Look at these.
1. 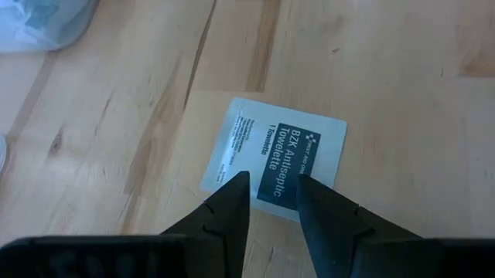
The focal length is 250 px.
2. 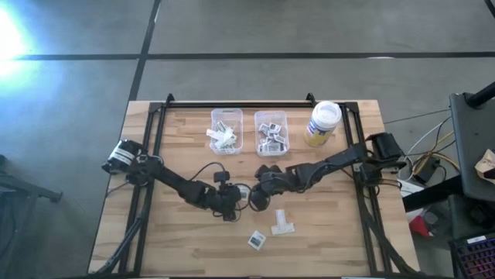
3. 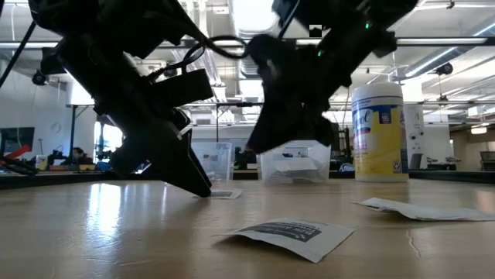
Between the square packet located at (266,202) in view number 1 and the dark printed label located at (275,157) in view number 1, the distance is 2.1 cm.
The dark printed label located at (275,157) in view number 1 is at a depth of 11.8 cm.
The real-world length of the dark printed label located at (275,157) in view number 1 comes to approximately 3.7 cm.
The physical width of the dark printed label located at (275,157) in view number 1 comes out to 2.0 cm.
